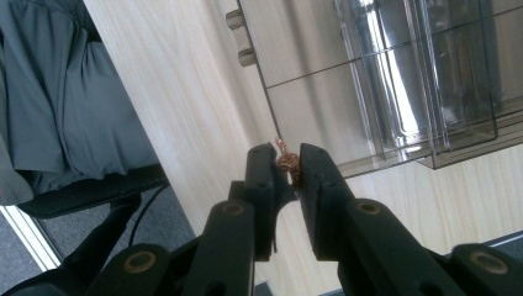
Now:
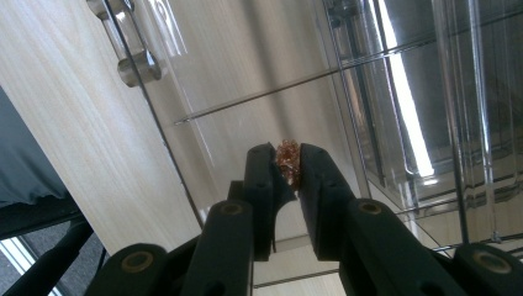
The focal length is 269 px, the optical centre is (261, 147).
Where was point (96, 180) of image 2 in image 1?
[178, 144]
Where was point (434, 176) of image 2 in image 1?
[419, 137]
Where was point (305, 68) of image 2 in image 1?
[329, 60]
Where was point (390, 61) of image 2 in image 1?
[388, 54]
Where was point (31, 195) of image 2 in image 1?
[104, 170]
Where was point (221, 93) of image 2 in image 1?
[271, 78]
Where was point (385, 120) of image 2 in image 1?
[386, 96]
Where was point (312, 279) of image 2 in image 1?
hidden
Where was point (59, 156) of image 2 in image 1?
[153, 126]
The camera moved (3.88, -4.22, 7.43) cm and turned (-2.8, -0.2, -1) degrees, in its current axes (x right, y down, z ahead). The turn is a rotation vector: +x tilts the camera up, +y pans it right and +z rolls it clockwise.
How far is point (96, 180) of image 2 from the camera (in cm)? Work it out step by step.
Match in image 1: (178, 144)
Lens distortion: small
Corrected for the turn = (178, 144) rotated by (2.8, 0.2, 1) degrees = (179, 129)
Shift in x = 179 - 96 = 83 px
Pixels from centre = 179 - 261 = -82 px
Depth = (focal length × move right - pixels from centre × move ahead) / shift = (269 × 3.88 - (-82) × 7.43) / 83 = (1043.72 - (-609.26)) / 83 = 1652.98 / 83 = 19.9 cm
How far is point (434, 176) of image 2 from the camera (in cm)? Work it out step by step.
Match in image 1: (419, 137)
Lens distortion: small
Corrected for the turn = (419, 137) rotated by (2.8, 0.2, 1) degrees = (421, 127)
Shift in y = 127 - 176 = -49 px
Pixels from centre = 127 - 147 = -20 px
Depth = (focal length × move down - pixels from centre × move ahead) / shift = (269 × (-4.22) - (-20) × 7.43) / (-49) = (-1135.18 - (-148.6)) / (-49) = -986.58 / (-49) = 20.1 cm
